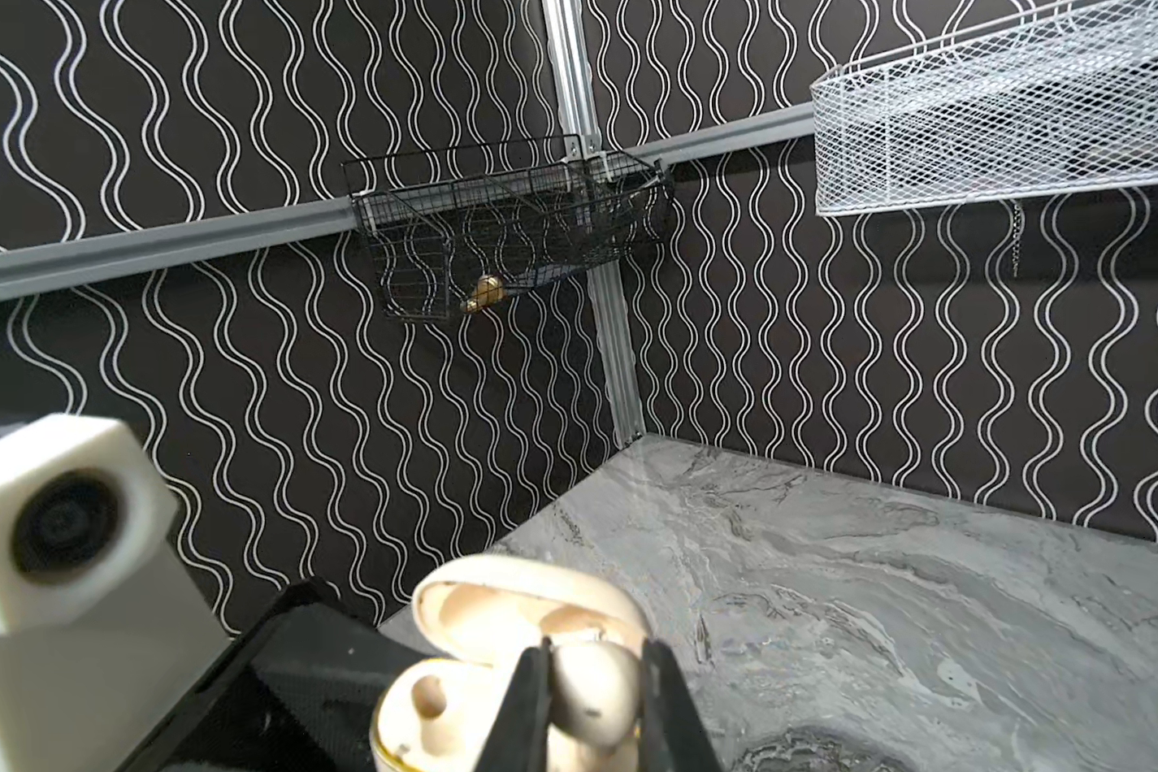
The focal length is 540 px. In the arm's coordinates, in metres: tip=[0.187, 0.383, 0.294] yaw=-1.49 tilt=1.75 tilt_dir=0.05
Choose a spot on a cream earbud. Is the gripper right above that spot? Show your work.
Cream earbud: pixel (598, 700)
Spot straight below the gripper: (587, 677)
Error right in the image ≈ 0.002 m
Error up in the image ≈ -0.008 m
Image right, in the arm's axes = (cos(yaw), sin(yaw)) = (cos(-1.49), sin(-1.49)) = (0.081, -0.997)
Image up, in the arm's axes = (-sin(yaw), cos(yaw)) = (0.997, 0.081)
Move = error right * image right + error up * image up = 0.002 * (0.081, -0.997) + (-0.008) * (0.997, 0.081) = (-0.008, -0.003) m
Goal = tip + move = (0.187, 0.383) + (-0.008, -0.003) = (0.179, 0.380) m
Distance to move = sqrt((-0.008)^2 + (-0.003)^2) = 0.009 m
Lined up (within 0.02 m)? 0.009 < 0.02, so yes
